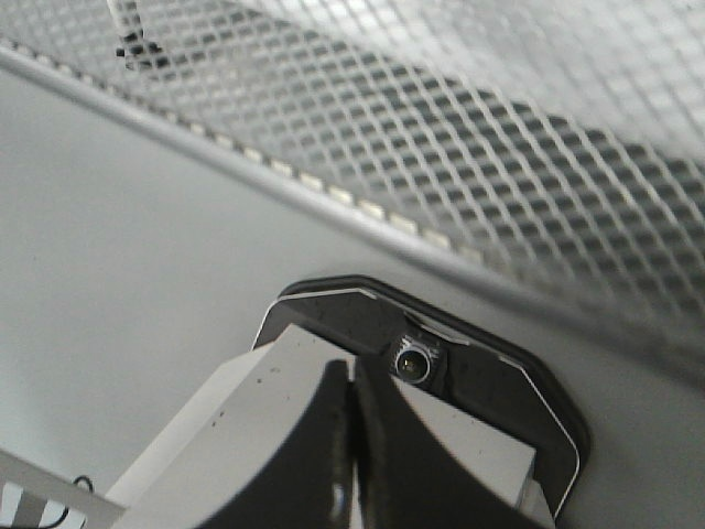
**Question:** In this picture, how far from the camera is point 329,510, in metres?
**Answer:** Close to 0.064 m.

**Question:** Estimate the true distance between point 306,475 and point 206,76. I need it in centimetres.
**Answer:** It comes to 19.2 cm.

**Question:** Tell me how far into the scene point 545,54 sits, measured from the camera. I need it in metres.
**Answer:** I'd estimate 0.181 m.

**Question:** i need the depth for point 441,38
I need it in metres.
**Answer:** I'd estimate 0.202 m.

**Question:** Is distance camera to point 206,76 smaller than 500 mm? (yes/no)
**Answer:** yes

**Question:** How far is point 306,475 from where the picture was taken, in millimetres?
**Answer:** I'd estimate 72 mm.

